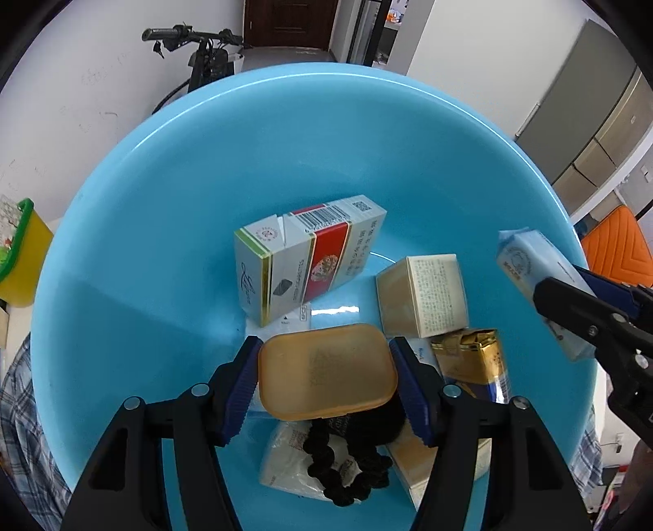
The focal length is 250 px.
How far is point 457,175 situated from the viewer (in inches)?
5.13

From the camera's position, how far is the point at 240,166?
104 mm

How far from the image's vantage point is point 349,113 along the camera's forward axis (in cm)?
10.6

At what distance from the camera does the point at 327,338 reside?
0.358ft

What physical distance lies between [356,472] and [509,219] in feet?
0.62

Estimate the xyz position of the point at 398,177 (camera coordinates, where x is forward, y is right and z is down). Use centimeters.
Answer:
(14.1, 4.4, -6.0)

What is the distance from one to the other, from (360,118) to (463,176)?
2.88 inches

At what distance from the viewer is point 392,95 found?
100mm

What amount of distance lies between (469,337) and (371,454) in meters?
0.09

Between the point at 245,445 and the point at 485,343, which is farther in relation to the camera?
the point at 245,445

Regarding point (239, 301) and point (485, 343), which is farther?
point (239, 301)

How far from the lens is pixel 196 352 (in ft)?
0.43

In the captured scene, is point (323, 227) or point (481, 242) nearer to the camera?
point (323, 227)

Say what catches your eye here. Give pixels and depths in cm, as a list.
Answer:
- amber lid [327, 370]: 9.9 cm

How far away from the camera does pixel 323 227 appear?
123mm

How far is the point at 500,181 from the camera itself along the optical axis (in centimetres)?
12.0

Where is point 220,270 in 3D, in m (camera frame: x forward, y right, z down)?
(0.136, -0.061, -0.003)

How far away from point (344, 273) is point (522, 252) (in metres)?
0.11
